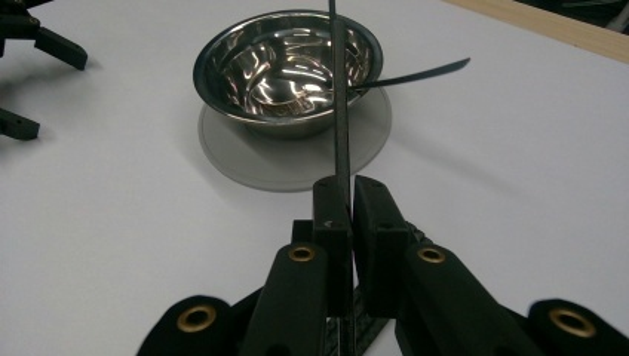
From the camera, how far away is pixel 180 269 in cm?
19.9

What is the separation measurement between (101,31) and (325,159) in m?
0.328

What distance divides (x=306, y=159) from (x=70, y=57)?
269mm

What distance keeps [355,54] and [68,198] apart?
24.1cm

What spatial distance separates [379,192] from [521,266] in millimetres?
151

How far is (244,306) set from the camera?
0.063 meters

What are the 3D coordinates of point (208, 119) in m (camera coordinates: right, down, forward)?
(-0.088, -0.049, 0.269)

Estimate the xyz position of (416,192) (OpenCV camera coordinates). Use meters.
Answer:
(0.070, 0.010, 0.223)

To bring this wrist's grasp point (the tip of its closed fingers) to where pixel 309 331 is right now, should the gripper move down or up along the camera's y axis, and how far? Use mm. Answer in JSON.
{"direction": "down", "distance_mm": 17}

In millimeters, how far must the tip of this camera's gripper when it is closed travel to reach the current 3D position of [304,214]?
107

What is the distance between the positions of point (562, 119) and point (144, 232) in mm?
325

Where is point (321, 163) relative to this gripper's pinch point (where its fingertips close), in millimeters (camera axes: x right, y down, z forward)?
(-4, -17, 124)

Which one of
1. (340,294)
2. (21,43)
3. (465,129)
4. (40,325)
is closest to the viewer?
(340,294)

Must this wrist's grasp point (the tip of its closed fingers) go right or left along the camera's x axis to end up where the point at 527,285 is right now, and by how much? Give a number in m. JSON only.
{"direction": "right", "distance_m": 0.113}

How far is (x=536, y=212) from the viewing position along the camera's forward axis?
0.208 meters

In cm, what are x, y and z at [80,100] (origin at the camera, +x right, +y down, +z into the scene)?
(-22.0, -7.3, 30.2)

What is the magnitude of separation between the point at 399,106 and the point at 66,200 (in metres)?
0.269

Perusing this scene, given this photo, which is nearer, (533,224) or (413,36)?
(533,224)

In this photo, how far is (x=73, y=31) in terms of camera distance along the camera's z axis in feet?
1.230

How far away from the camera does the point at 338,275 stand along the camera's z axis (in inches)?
2.99

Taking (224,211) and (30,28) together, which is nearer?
(224,211)

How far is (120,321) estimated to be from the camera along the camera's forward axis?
18.3 cm

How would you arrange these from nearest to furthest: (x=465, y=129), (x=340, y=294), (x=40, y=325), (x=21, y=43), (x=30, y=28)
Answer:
(x=340, y=294) → (x=40, y=325) → (x=465, y=129) → (x=30, y=28) → (x=21, y=43)

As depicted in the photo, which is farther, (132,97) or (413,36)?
(413,36)

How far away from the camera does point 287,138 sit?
0.246 metres

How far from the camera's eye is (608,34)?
1.040 feet

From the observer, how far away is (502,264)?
0.190 m
